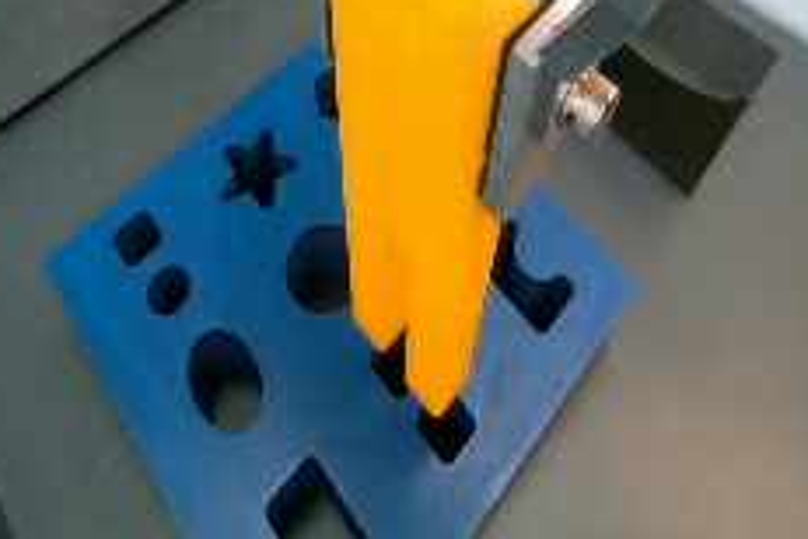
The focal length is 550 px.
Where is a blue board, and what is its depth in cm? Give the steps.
Pixel: (222, 271)
Edge pixels: (100, 220), (499, 492)
Apparent span = √((499 - 100)² + (492 - 220)²) = 483 px
True span ≈ 23.7 cm
Depth = focal length · true span / apparent span = 550 · 23.7 / 483 = 27.0 cm
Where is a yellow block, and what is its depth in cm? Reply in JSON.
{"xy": [421, 26], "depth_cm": 12.3}
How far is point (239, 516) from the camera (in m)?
0.241
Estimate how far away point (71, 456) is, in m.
0.298
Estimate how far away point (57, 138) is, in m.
0.392
